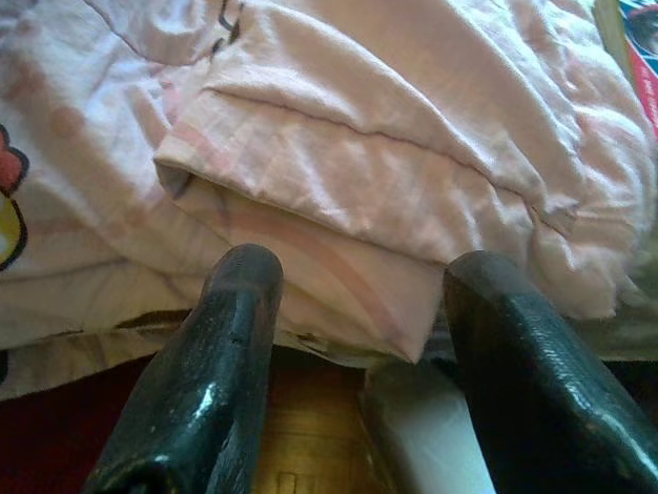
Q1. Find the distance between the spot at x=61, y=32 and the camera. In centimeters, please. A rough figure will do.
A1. 25 cm

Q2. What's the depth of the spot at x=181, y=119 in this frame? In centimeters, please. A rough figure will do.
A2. 22 cm

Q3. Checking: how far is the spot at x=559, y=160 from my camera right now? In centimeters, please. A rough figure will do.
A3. 22 cm

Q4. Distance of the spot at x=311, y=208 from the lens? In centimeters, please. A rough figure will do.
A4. 22 cm

